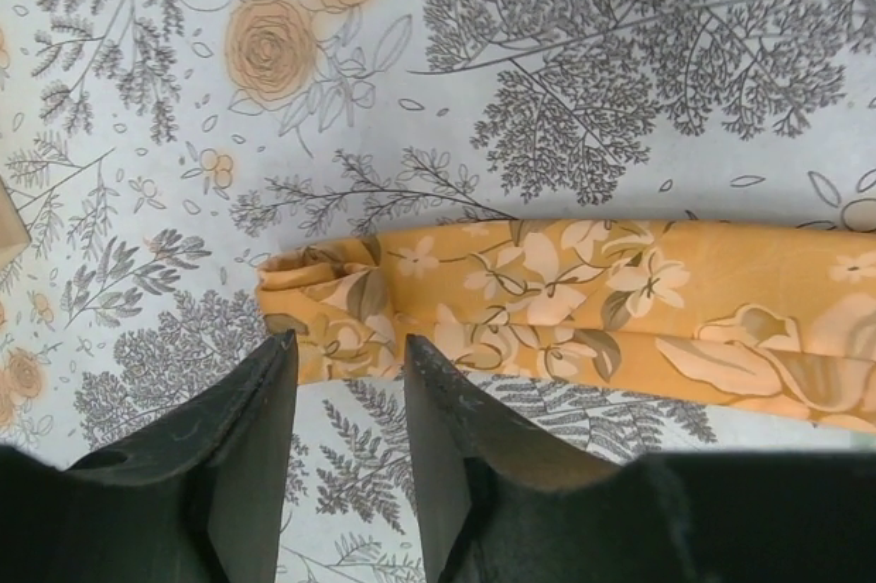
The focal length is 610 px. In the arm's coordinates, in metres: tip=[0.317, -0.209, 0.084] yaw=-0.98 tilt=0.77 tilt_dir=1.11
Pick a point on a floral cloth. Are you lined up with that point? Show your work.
Floral cloth: pixel (780, 321)
Going straight down, the gripper lands at: (426, 288)
Gap right in the image ≈ 0.100 m
Gap up in the image ≈ 0.003 m
Image right, in the arm's axes = (cos(yaw), sin(yaw)) = (cos(-0.98), sin(-0.98)) = (0.557, -0.830)
Image up, in the arm's axes = (-sin(yaw), cos(yaw)) = (0.830, 0.557)
Move = gap right · image right + gap up · image up = 0.100 · (0.557, -0.830) + 0.003 · (0.830, 0.557) = (0.058, -0.081) m
Target = tip + move = (0.317, -0.209) + (0.058, -0.081) = (0.375, -0.290) m
Distance to move = √(0.058² + (-0.081)²) = 0.100 m
Lined up (within 0.02 m)? 0.100 ≥ 0.02, so no
